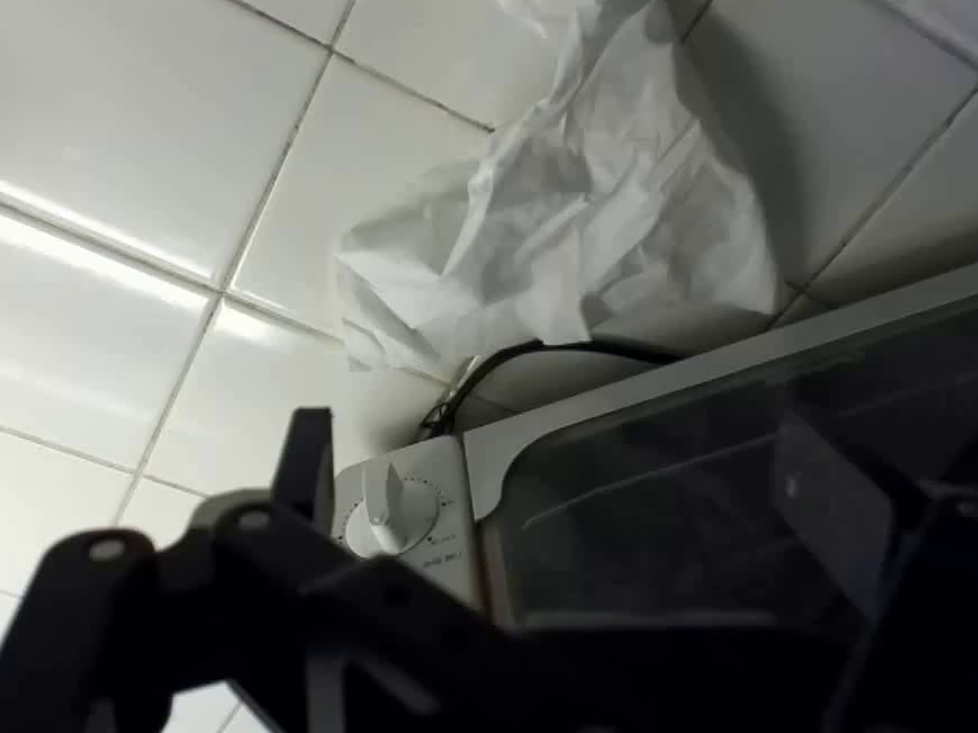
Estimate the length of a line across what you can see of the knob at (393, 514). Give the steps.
Actual span ≈ 3.0 cm
Edge pixels: (357, 504), (432, 525)
Span in the image = √((432 - 357)² + (525 - 504)²) = 78 px
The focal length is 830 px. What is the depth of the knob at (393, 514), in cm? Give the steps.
Distance from the camera = focal length × actual span / span in the image = 830 × 3.0 / 78 = 31.9 cm
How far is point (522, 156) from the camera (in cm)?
27.5
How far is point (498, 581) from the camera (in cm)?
29.1
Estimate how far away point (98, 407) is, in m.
0.373
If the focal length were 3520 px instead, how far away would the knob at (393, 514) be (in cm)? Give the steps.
Distance from the camera = focal length × actual span / span in the image = 3520 × 3.0 / 78 = 135.4 cm
